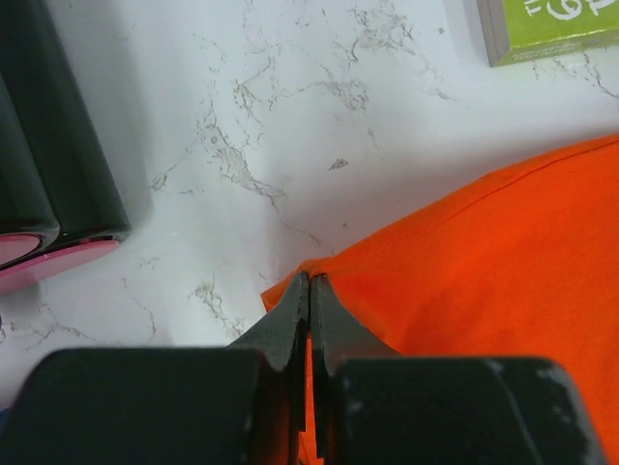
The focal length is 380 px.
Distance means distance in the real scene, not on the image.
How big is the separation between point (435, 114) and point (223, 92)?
0.131 metres

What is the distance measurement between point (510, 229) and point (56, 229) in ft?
0.786

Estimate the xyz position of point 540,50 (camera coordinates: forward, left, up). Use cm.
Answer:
(21.7, -13.0, 10.6)

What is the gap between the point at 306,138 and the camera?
0.760 ft

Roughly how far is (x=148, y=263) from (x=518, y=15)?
0.256m

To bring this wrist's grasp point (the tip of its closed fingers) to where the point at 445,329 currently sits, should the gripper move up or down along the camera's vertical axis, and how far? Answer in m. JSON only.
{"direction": "down", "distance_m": 0.041}

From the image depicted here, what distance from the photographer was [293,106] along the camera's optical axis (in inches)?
9.14

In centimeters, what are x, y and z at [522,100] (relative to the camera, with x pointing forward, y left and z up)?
(22.9, -12.7, 8.2)

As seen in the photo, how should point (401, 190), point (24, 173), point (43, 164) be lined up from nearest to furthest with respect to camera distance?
point (24, 173) < point (43, 164) < point (401, 190)

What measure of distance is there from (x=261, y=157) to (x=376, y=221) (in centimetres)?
8.0

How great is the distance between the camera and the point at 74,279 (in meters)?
0.233

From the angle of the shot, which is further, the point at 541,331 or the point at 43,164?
the point at 541,331

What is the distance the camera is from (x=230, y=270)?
0.231 m

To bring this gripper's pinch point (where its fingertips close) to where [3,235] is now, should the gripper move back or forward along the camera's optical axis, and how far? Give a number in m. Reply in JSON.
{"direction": "back", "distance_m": 0.018}

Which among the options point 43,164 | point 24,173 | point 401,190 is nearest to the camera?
point 24,173

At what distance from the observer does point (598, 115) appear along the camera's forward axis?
0.228 metres

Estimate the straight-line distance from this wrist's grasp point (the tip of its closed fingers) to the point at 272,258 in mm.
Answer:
85

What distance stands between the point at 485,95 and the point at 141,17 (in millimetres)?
218

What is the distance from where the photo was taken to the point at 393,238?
229mm

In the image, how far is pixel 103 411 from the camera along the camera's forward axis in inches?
1.22

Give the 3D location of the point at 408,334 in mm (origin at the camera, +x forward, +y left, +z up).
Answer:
(238, -59, -63)

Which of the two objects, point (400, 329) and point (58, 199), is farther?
point (400, 329)

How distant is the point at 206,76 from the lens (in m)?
0.234

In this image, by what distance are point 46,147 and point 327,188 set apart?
0.145m

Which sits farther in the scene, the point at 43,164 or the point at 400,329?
the point at 400,329

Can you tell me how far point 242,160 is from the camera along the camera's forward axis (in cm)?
23.2

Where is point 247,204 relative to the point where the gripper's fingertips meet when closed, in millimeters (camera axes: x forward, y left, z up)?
(82, 40, 36)
